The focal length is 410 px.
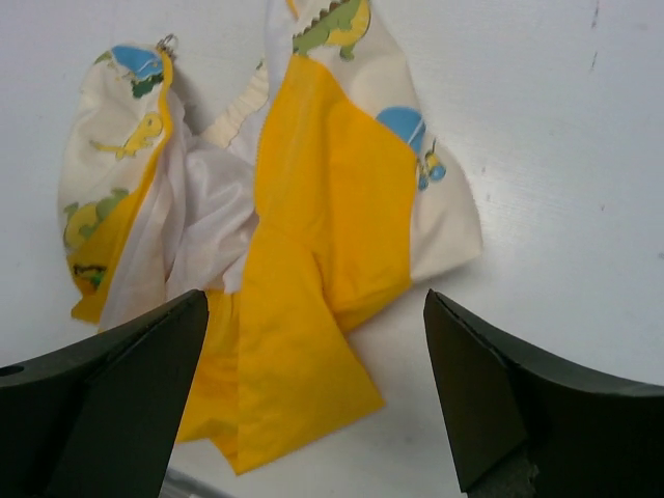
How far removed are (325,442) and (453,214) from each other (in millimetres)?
221

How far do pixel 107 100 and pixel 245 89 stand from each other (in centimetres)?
12.0

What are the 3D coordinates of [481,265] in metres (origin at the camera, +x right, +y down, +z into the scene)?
(0.118, 0.008, 0.321)

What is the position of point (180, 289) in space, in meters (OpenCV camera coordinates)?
(-0.119, 0.027, 0.318)

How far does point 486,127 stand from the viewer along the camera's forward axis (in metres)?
0.326

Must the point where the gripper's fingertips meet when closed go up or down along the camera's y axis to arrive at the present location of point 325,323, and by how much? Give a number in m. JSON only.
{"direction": "down", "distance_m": 0.029}

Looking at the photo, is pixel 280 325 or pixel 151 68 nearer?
pixel 280 325

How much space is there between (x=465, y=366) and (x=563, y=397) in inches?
1.75

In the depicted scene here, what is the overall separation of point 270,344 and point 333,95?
6.93 inches

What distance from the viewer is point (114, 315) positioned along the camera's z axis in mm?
297

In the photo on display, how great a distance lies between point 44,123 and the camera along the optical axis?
0.441m

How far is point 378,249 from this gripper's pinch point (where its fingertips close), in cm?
12.3

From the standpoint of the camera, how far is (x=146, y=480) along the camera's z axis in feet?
0.332

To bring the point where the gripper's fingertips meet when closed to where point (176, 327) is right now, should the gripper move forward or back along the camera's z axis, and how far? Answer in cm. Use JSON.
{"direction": "back", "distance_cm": 3.1}

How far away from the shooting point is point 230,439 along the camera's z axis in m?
0.332

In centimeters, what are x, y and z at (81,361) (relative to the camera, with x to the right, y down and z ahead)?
(-5.0, 2.1, 8.1)

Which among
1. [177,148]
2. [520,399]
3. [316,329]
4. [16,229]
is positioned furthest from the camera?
[16,229]

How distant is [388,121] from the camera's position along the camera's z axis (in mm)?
268

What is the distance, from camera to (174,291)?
1.043ft

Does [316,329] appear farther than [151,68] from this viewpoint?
No

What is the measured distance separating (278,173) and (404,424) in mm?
222

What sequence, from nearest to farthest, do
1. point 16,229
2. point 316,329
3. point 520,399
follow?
1. point 520,399
2. point 316,329
3. point 16,229

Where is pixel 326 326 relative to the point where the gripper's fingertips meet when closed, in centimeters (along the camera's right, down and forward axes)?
(0.2, 3.1, 12.3)

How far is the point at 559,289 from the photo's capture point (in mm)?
306

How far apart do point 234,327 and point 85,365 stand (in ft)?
0.783

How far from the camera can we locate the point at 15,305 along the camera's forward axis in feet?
1.436

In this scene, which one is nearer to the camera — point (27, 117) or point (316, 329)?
point (316, 329)
